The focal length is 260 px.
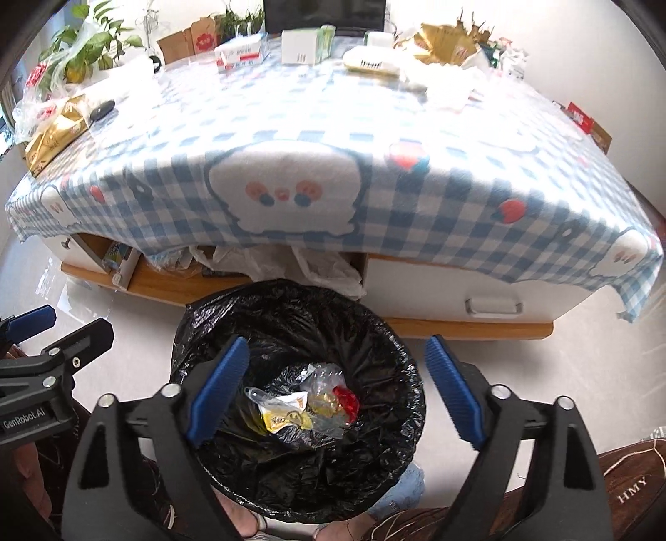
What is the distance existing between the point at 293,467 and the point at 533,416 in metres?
0.38

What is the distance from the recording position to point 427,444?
0.42 m

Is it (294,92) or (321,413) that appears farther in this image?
(321,413)

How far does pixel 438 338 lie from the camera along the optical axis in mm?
108

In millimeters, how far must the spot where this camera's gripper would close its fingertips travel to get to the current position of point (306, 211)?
87

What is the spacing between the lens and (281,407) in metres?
0.43

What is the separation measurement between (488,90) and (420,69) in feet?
0.57

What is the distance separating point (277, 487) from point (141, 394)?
46.7cm

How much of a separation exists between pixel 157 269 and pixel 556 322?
1.03 m

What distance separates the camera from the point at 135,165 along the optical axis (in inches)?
5.37

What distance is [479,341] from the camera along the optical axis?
21.17 inches

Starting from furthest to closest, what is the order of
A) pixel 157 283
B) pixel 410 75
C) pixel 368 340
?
pixel 157 283, pixel 368 340, pixel 410 75

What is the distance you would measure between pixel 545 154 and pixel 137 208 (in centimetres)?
37.0

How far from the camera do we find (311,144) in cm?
13.2

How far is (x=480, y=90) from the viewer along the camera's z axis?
0.782 ft

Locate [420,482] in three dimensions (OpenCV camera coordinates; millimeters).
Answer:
(155, 405, 349)

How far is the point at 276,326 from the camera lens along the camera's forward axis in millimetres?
343

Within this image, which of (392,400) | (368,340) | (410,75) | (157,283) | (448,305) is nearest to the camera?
(410,75)

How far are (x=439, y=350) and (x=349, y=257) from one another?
23.9 centimetres

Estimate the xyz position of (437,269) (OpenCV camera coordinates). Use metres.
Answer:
(0.109, -0.001, 0.271)

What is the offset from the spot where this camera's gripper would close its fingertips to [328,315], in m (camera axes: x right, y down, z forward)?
(-0.016, 0.019, 0.190)

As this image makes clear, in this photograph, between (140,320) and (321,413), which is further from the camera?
(140,320)

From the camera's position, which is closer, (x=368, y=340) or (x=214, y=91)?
(x=214, y=91)

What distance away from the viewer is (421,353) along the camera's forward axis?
1.729 ft

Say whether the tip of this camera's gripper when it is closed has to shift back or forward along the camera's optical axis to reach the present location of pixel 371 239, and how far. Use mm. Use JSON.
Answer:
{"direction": "forward", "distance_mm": 55}

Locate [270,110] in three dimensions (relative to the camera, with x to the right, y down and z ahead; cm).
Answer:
(-5.2, -12.0, 16.0)

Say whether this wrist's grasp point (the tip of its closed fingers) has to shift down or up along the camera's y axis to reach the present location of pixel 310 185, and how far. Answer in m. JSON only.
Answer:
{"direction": "up", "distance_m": 0.087}
